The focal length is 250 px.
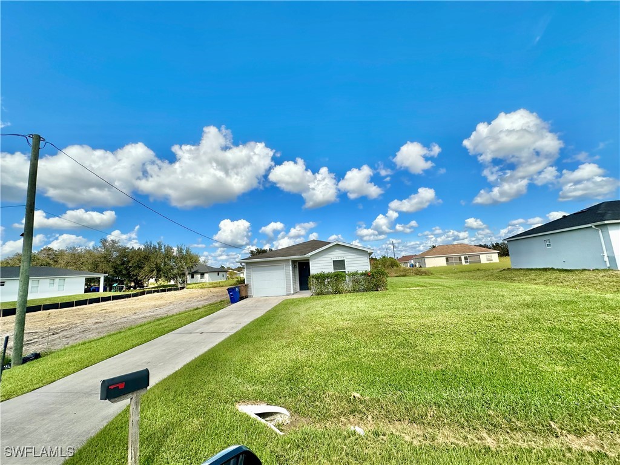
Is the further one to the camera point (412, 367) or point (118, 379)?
point (412, 367)

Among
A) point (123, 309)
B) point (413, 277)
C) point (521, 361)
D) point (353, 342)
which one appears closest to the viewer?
point (521, 361)

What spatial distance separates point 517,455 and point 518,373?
6.35ft

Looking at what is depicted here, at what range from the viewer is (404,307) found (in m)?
8.72

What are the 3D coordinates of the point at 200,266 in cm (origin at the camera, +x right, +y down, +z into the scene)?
(-2870, 899, 6481)

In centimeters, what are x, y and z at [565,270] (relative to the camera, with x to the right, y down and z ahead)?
(1789, 265, 1730)

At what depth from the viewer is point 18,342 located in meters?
6.57

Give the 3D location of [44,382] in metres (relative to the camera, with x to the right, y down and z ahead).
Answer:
(-5.43, 3.07, 5.04)

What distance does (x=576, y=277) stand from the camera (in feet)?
48.0

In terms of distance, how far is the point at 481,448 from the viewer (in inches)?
97.4

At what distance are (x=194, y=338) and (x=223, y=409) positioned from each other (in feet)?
16.4

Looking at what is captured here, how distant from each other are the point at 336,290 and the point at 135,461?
1297cm

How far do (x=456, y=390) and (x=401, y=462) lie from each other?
171 cm

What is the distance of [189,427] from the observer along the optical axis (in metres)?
2.99

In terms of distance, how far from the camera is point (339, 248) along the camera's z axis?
54.1 feet

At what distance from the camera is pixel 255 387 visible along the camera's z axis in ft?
13.1

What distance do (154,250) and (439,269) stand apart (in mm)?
50497

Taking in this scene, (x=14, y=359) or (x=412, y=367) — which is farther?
(x=14, y=359)

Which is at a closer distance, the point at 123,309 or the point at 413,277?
the point at 123,309

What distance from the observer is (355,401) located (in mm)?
3445

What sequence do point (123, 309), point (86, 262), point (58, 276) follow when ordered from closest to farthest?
point (123, 309) → point (58, 276) → point (86, 262)

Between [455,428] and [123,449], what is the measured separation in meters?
3.72

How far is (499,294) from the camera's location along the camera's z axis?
32.3ft
